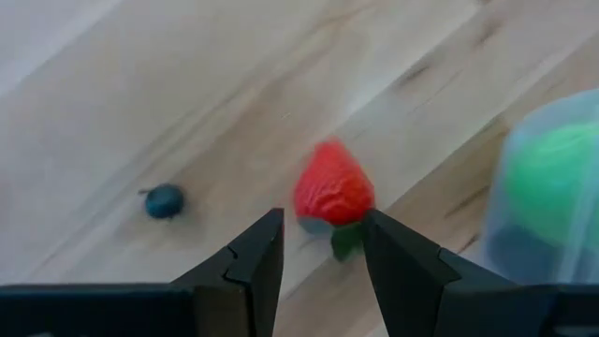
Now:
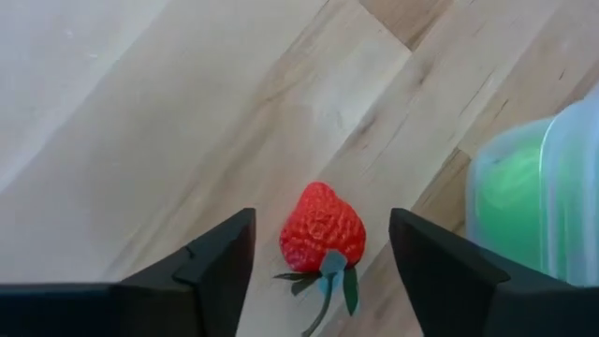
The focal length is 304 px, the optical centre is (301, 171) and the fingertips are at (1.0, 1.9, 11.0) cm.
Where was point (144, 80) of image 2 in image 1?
out of view
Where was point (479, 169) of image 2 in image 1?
[514, 143]
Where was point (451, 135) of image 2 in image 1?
[498, 101]
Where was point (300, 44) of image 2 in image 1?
out of view
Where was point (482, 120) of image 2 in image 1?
[532, 93]
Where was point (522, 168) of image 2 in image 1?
[570, 135]
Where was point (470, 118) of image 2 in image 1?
[523, 86]
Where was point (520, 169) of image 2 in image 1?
[567, 137]
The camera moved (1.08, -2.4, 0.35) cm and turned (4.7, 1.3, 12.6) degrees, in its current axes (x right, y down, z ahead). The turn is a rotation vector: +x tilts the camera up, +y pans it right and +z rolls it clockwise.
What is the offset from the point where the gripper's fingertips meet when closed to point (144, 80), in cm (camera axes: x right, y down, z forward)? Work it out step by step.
In image 1: out of view, so can't triangulate
Depth ≈ 12.3 cm
Right of the camera = (x - centre x) · depth / focal length = (144 - 301) · 12.3 / 304 = -6.4 cm
Down from the camera = (y - centre y) · depth / focal length = (80 - 171) · 12.3 / 304 = -3.7 cm
Offset = (right, down, depth) - fingertips = (-6.4, -3.7, 12.3) - (1.0, 1.9, 11.0) = (-7.4, -5.6, 1.3) cm
Between the fingers? no
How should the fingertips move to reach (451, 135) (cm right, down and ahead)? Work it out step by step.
In image 1: (498, 101)
Lens distortion: small
Without the rotation = (498, 101) rotated by (-4.7, -1.3, -12.6) degrees = (468, 89)
Parallax in y = 89 - 135 = -46 px
Pixels from centre = 89 - 171 = -82 px
Depth = (focal length · move down - pixels from centre · move ahead) / parallax = (304 · (-2.4) - (-82) · 0.35) / (-46) = (-729.6 - (-28.7)) / (-46) = -700.9 / (-46) = 15.2 cm
Right of the camera = (x - centre x) · depth / focal length = (451 - 301) · 15.2 / 304 = 7.5 cm
Down from the camera = (y - centre y) · depth / focal length = (135 - 171) · 15.2 / 304 = -1.8 cm
Offset = (right, down, depth) - fingertips = (7.5, -1.8, 15.2) - (1.0, 1.9, 11.0) = (6.5, -3.7, 4.2) cm
Between the fingers? no
